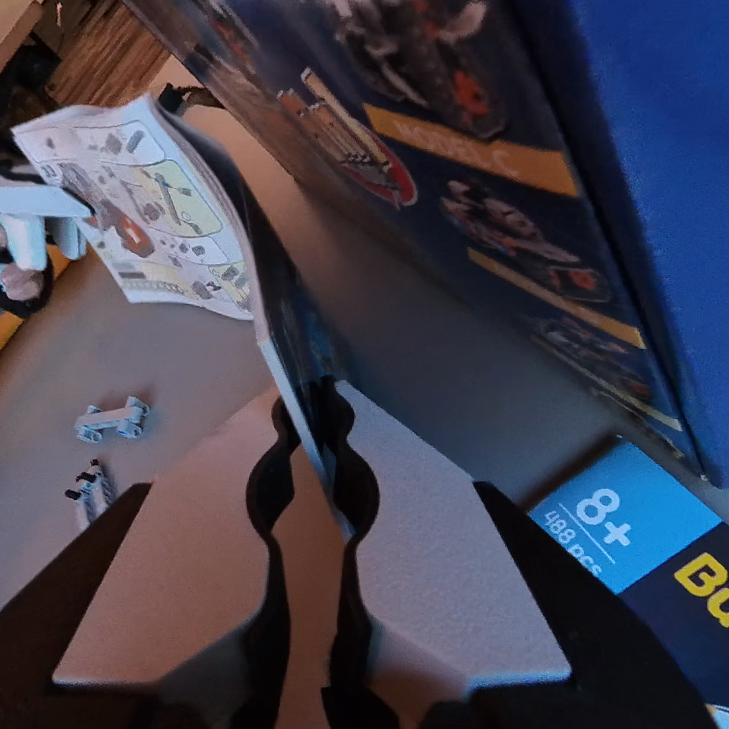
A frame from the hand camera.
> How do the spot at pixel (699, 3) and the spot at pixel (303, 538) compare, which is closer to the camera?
the spot at pixel (699, 3)
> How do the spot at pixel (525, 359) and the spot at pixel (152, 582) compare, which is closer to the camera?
the spot at pixel (152, 582)
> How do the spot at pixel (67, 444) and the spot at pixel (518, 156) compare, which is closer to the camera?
the spot at pixel (518, 156)
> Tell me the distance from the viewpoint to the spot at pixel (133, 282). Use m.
0.384 meters
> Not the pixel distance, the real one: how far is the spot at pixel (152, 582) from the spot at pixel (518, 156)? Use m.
0.077 meters
